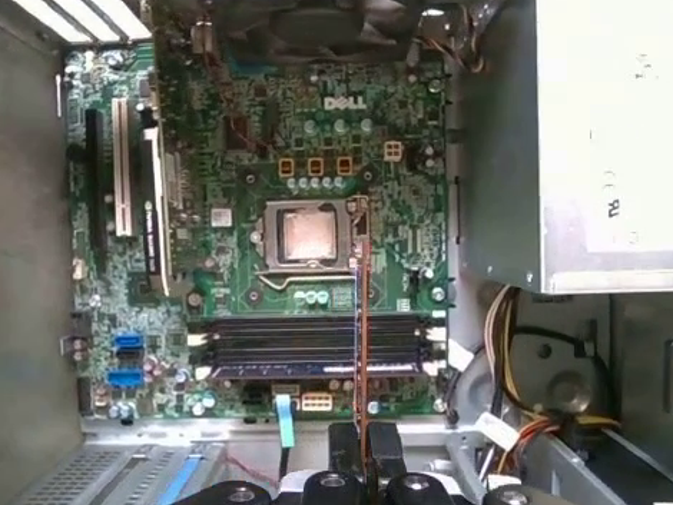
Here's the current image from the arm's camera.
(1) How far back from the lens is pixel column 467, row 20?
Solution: 0.295 m
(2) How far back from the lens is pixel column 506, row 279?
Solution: 0.267 m
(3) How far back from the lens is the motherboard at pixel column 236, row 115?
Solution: 0.363 m
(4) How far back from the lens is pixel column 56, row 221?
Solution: 0.351 m
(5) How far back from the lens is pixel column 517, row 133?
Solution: 0.247 m
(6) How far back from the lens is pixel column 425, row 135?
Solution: 0.361 m
